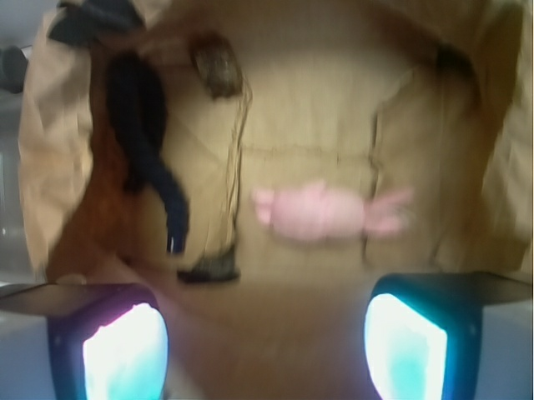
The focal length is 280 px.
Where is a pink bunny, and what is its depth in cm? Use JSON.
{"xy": [312, 212], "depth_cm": 17.9}
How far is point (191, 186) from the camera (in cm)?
22.0
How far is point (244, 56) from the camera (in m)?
0.21
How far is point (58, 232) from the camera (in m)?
0.10
